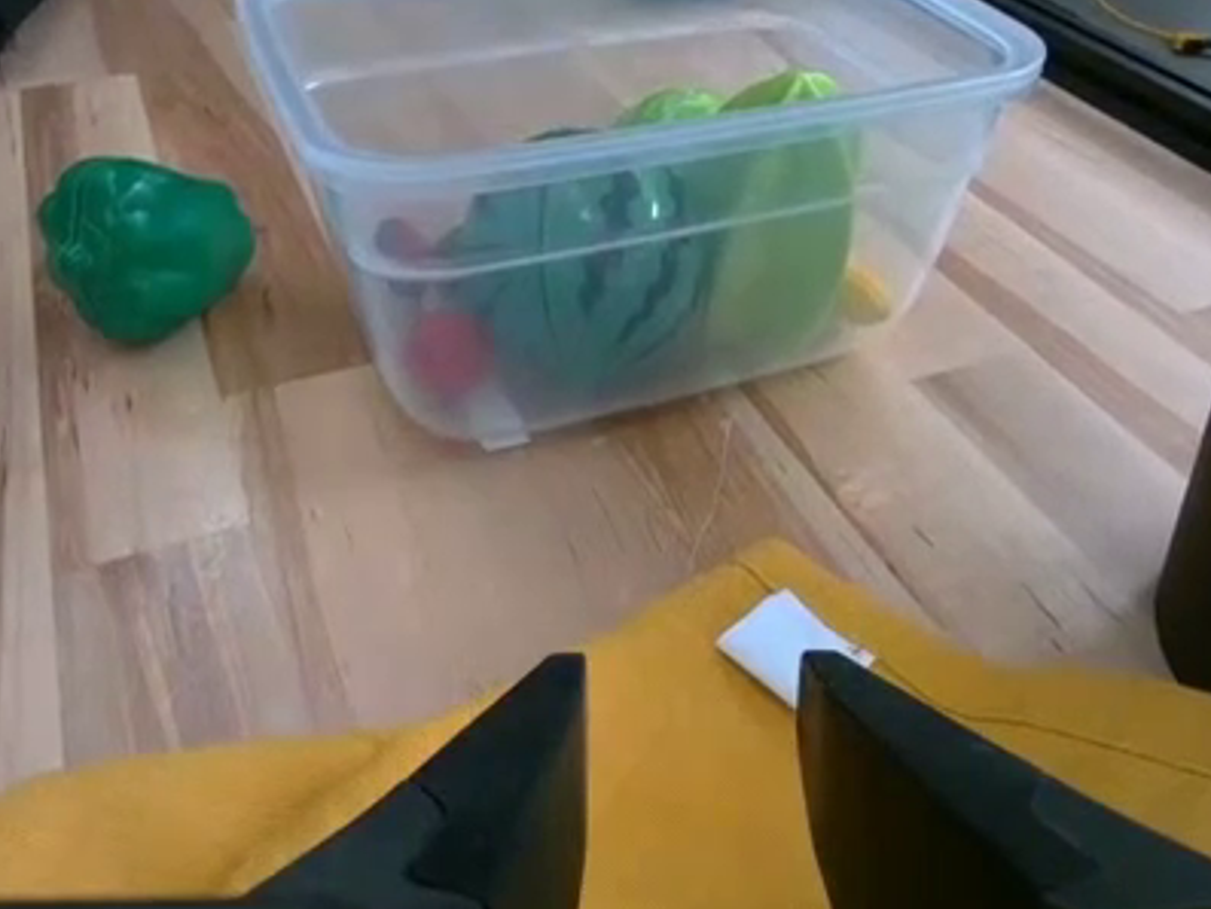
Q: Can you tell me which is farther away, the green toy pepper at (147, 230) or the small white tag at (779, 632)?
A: The green toy pepper, it's more distant.
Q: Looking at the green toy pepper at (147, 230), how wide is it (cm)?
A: Probably around 5.0 cm.
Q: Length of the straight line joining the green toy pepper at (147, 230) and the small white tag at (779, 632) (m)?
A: About 0.189 m, straight-line.
